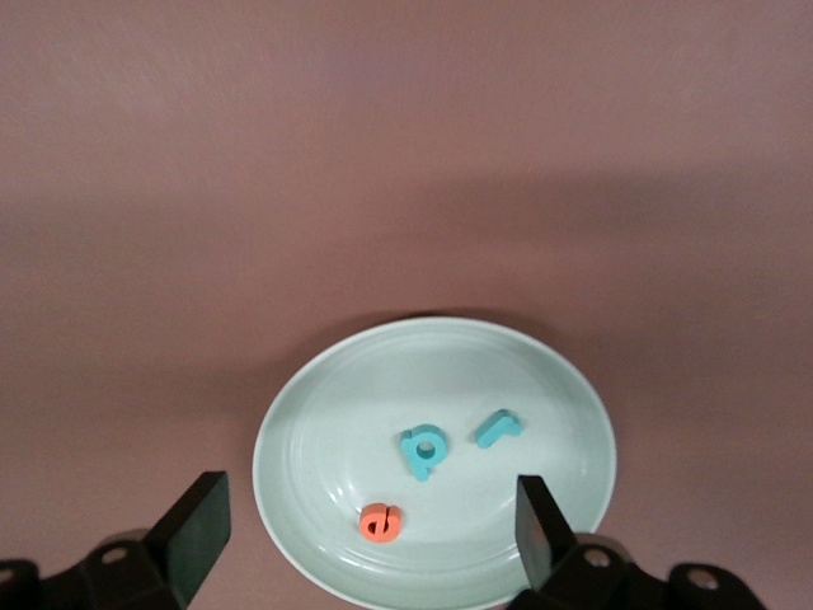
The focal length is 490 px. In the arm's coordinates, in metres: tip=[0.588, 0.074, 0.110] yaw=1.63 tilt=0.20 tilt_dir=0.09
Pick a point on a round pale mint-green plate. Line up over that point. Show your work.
Round pale mint-green plate: at (328, 460)
Going straight down, the gripper lands at: (386, 356)
Gap right in the picture ≈ -0.036 m
Gap up in the picture ≈ -0.067 m
Picture right, in the arm's axes = (cos(yaw), sin(yaw)) = (cos(1.63), sin(1.63)) = (-0.059, 0.998)
Picture up, in the arm's axes = (-sin(yaw), cos(yaw)) = (-0.998, -0.059)
Move = gap right * picture right + gap up * picture up = -0.036 * (-0.059, 0.998) + (-0.067) * (-0.998, -0.059) = (0.069, -0.032) m
Goal = tip + move = (0.588, 0.074) + (0.069, -0.032) = (0.657, 0.042) m
Length of the move = sqrt(0.069^2 + (-0.032)^2) = 0.076 m
Lined up before the move (within 0.02 m)? 0.076 >= 0.02, so no
